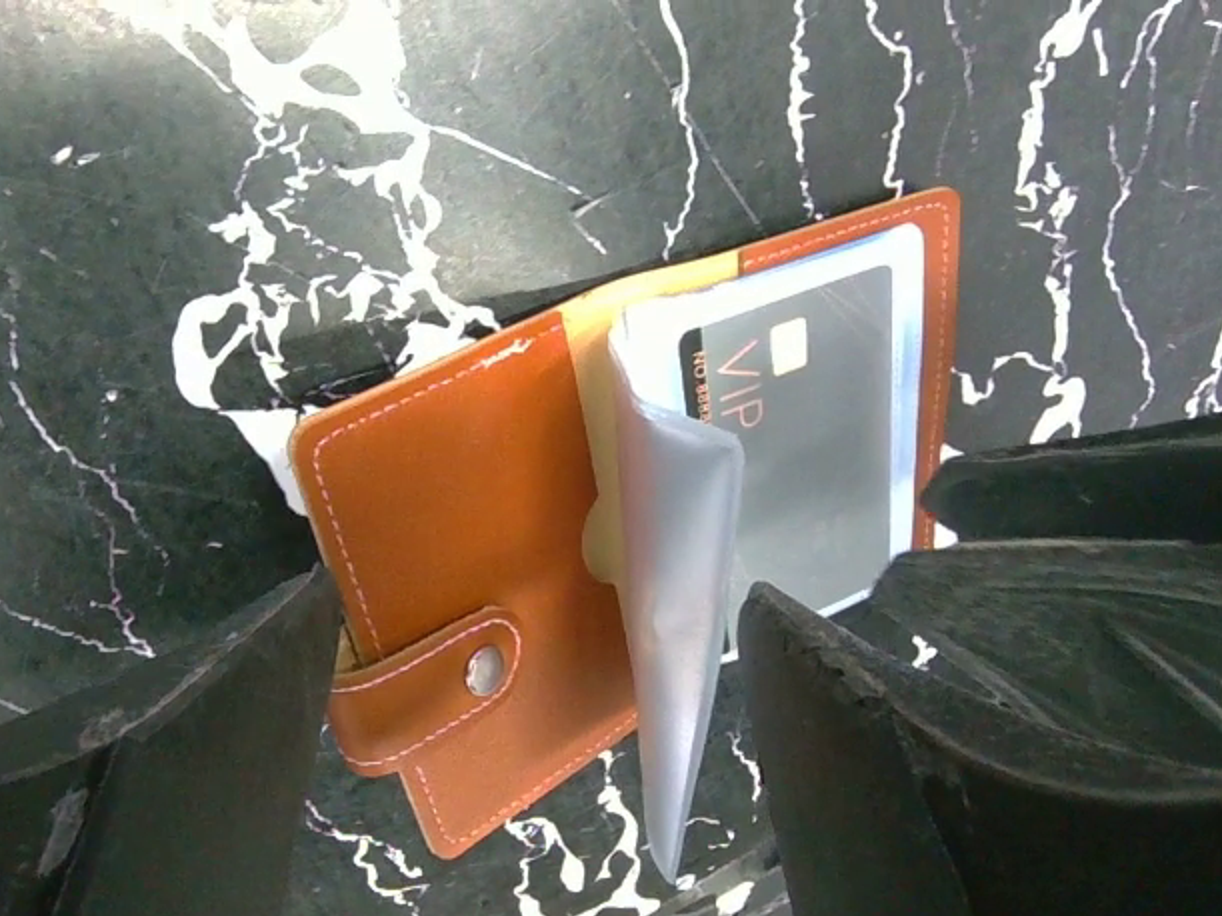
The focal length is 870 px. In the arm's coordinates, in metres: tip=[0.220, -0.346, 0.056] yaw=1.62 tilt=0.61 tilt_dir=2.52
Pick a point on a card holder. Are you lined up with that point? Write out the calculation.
Card holder: at (481, 475)
Where the gripper would land if lowered vertically: (498, 551)
Gap right in the picture ~ -0.002 m
Gap up in the picture ~ 0.016 m
Picture right, in the arm's axes = (cos(yaw), sin(yaw)) = (cos(1.62), sin(1.62)) = (-0.049, 0.999)
Picture up, in the arm's axes = (-sin(yaw), cos(yaw)) = (-0.999, -0.049)
Move = gap right * picture right + gap up * picture up = -0.002 * (-0.049, 0.999) + 0.016 * (-0.999, -0.049) = (-0.016, -0.003) m
Target = tip + move = (0.220, -0.346) + (-0.016, -0.003) = (0.204, -0.349) m
Distance to move = sqrt((-0.016)**2 + (-0.003)**2) = 0.016 m
Lined up (within 0.02 m)? 0.016 < 0.02, so yes
